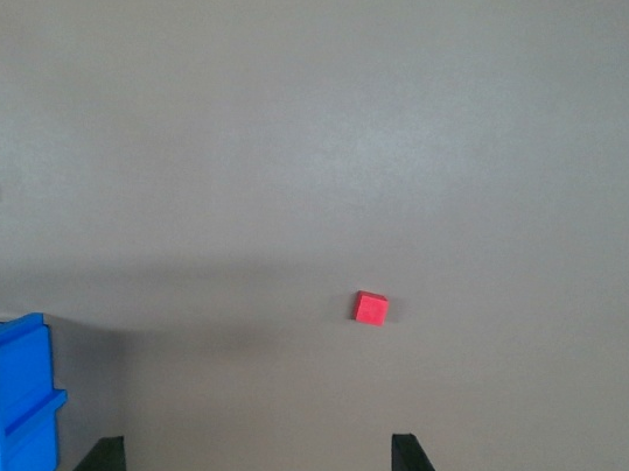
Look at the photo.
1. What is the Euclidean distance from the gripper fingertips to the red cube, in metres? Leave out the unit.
0.44
